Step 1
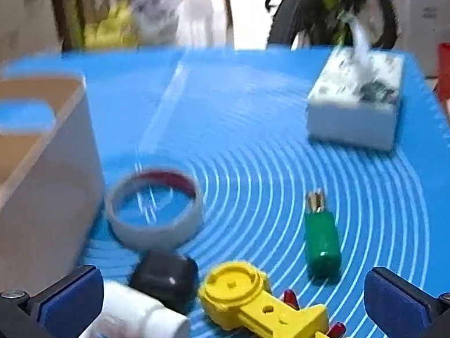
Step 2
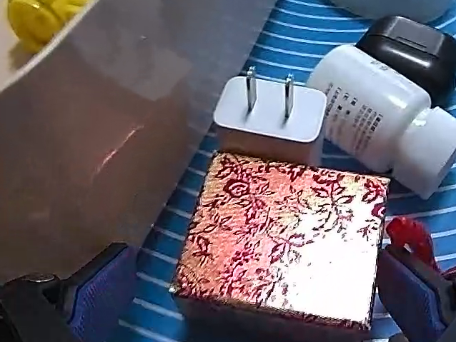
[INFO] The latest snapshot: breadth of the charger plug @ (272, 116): 35 millimeters
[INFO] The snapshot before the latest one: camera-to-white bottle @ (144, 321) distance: 248 millimeters
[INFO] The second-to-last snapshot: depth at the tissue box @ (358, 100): 400 millimeters
